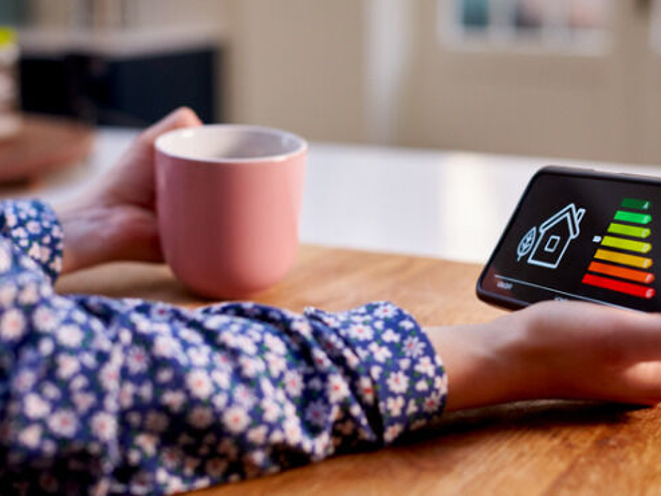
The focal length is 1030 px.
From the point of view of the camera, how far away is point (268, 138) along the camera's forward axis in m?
0.74

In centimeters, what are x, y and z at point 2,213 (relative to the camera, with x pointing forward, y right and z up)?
(70, -22, 2)

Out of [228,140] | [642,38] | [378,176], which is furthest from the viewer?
[642,38]

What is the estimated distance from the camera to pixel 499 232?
3.11 feet

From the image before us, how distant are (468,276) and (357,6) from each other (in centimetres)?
295

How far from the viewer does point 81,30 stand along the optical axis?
3210 mm

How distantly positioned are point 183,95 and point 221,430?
3167mm

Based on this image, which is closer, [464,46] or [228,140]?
[228,140]

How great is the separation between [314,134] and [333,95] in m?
0.18

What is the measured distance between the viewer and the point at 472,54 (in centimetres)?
364

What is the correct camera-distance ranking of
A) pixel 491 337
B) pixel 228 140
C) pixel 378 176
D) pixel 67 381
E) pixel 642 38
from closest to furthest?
pixel 67 381 → pixel 491 337 → pixel 228 140 → pixel 378 176 → pixel 642 38

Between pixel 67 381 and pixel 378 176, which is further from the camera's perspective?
pixel 378 176

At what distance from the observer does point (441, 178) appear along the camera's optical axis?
1.19 metres

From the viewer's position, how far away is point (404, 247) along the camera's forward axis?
0.91m

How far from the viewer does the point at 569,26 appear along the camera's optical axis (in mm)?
3513

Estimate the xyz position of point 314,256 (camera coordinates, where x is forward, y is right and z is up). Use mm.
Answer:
(784, -12, -7)

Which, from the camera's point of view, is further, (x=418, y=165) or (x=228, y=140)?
(x=418, y=165)

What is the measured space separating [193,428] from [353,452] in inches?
3.0

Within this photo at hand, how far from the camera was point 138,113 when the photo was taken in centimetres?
326

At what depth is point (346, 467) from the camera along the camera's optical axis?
465mm

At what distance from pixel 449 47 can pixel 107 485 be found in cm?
338

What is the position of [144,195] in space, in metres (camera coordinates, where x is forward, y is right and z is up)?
(0.80, -0.14, 0.04)

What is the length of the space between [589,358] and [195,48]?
3.20m
